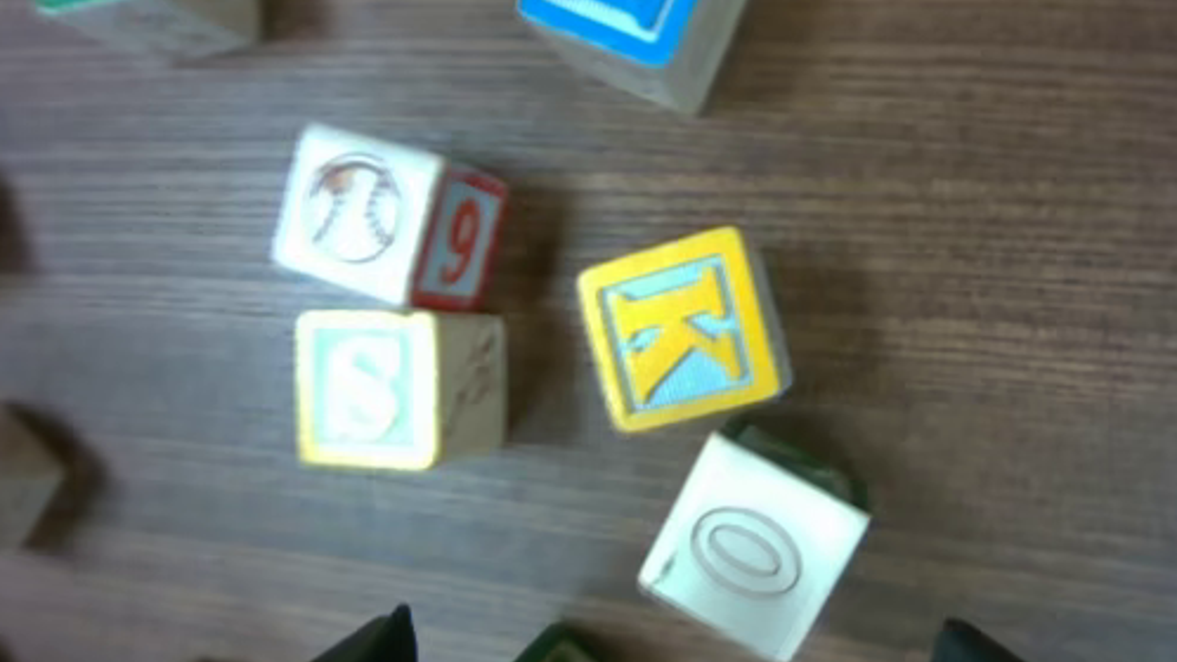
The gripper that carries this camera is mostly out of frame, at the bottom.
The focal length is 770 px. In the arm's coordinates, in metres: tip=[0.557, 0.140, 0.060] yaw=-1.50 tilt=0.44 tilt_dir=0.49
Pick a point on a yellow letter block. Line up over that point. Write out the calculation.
Yellow letter block: at (681, 315)
Where the gripper would land: (714, 568)
Error right in the image ~ -0.006 m
Error up in the image ~ 0.044 m
Image right, in the arm's axes = (cos(yaw), sin(yaw)) = (cos(-1.50), sin(-1.50)) = (0.071, -0.997)
Image up, in the arm's axes = (-sin(yaw), cos(yaw)) = (0.997, 0.071)
Move = error right * image right + error up * image up = -0.006 * (0.071, -0.997) + 0.044 * (0.997, 0.071) = (0.043, 0.009) m
Goal = tip + move = (0.557, 0.140) + (0.043, 0.009) = (0.600, 0.149) m
Length of the move = sqrt(0.043**2 + 0.009**2) = 0.044 m
Lined up to begin with (within 0.02 m)? 0.044 >= 0.02, so no
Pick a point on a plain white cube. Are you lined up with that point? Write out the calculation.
Plain white cube: at (759, 537)
Where the gripper would land: (714, 568)
Error right in the image ~ 0.007 m
Error up in the image ~ 0.005 m
Image right, in the arm's axes = (cos(yaw), sin(yaw)) = (cos(-1.50), sin(-1.50)) = (0.071, -0.997)
Image up, in the arm's axes = (-sin(yaw), cos(yaw)) = (0.997, 0.071)
Move = error right * image right + error up * image up = 0.007 * (0.071, -0.997) + 0.005 * (0.997, 0.071) = (0.005, -0.007) m
Goal = tip + move = (0.557, 0.140) + (0.005, -0.007) = (0.562, 0.133) m
Length of the move = sqrt(0.005**2 + (-0.007)**2) = 0.009 m
Lined up (within 0.02 m)? 0.009 < 0.02, so yes
